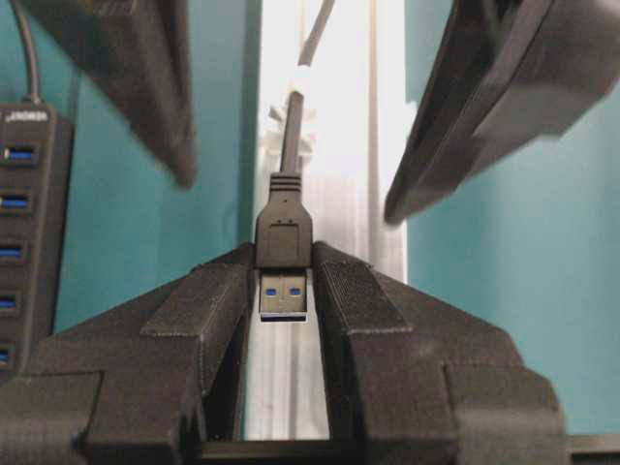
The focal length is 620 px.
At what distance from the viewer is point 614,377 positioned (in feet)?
0.816

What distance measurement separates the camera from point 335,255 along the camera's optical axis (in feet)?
0.495

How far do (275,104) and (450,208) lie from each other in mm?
88

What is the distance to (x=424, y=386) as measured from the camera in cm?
8.5

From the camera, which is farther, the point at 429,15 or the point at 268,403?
the point at 429,15

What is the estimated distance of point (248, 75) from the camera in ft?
0.922

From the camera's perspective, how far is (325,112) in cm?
25.5

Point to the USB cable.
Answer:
(283,228)

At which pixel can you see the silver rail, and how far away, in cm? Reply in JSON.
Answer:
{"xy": [339, 203], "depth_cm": 24.7}

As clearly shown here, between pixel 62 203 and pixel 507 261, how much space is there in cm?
19.2

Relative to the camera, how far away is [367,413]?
0.256 feet

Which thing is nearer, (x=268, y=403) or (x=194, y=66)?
(x=268, y=403)

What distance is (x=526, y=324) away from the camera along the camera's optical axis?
254 millimetres

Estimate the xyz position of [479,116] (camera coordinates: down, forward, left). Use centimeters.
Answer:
(-2.1, 11.8, -3.5)

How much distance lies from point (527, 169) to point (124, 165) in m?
0.177

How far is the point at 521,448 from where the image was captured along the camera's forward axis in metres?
0.071

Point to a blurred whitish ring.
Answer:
[308, 144]

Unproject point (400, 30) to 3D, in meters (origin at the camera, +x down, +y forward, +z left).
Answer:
(-0.084, 0.261, -0.044)

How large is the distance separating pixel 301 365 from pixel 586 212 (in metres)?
0.139

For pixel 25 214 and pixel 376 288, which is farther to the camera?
pixel 25 214
